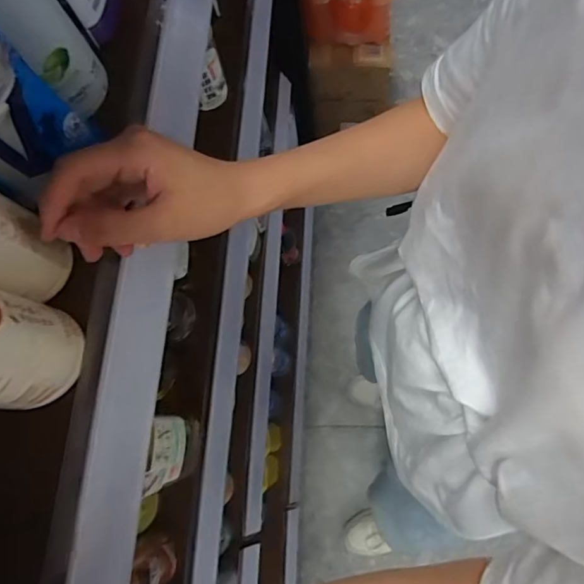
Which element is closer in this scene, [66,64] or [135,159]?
[135,159]

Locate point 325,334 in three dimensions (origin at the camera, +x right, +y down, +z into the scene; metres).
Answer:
(0.100, 0.113, 1.388)

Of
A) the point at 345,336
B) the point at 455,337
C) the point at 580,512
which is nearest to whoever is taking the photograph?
the point at 580,512

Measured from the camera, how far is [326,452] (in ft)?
4.422

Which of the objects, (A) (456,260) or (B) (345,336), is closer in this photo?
(A) (456,260)

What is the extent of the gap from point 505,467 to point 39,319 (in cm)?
29.3

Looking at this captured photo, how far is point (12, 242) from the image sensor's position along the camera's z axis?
283 millimetres

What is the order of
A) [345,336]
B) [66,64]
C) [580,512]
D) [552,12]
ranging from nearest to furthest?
[552,12], [580,512], [66,64], [345,336]

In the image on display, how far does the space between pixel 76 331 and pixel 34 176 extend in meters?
0.091

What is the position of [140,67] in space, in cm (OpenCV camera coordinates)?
(-12.0, -18.3, 40.9)

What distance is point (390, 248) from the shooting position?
56.3 cm

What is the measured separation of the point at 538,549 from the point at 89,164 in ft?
1.075

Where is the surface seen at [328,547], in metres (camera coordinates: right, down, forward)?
(0.100, 0.623, 1.285)

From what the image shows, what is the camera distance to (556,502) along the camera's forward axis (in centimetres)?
26.6

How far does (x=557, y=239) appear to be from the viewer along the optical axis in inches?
9.30

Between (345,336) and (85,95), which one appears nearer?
(85,95)

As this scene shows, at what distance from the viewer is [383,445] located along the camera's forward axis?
1363mm

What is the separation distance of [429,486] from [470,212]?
31.4 centimetres

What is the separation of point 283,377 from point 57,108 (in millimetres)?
959

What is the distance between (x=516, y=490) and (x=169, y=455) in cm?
31.2

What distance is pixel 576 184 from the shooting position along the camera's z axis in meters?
0.219

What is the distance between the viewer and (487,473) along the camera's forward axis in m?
0.349

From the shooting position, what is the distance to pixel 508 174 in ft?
0.851
